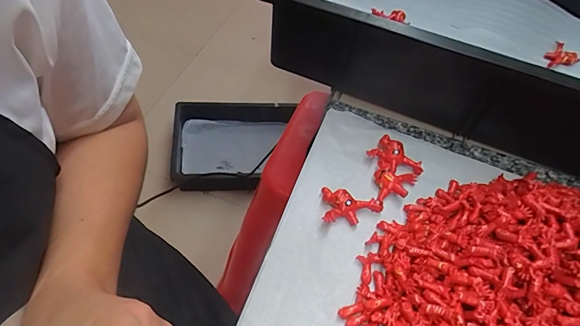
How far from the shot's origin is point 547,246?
273mm

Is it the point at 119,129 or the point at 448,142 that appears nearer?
the point at 119,129

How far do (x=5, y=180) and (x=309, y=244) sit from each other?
199 mm

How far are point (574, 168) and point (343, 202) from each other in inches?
8.74

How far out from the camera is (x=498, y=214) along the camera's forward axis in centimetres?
29.5

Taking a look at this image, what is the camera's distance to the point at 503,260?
11.02 inches

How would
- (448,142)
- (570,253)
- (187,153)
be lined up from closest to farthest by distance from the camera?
(570,253), (448,142), (187,153)

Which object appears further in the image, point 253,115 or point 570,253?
point 253,115

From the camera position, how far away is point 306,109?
2.519 ft

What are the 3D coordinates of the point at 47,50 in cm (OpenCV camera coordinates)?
(-13.3, -6.2, 20.7)

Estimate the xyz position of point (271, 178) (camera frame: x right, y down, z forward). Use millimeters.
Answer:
(-31, 26, 656)

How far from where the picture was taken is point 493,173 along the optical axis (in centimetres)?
36.5

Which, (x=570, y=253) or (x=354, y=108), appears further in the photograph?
(x=354, y=108)

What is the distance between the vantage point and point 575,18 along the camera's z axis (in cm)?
49.2

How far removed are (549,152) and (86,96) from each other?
0.40 m

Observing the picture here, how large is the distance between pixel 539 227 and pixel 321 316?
163 millimetres

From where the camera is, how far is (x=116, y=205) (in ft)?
0.91

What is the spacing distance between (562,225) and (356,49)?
0.27 metres

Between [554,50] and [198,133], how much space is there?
3.353 feet

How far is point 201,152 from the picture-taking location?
1272mm

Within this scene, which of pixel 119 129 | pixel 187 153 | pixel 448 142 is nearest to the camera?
pixel 119 129

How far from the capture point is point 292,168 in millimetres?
664

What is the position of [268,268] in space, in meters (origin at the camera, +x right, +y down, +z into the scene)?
(-0.016, 0.076, 0.280)
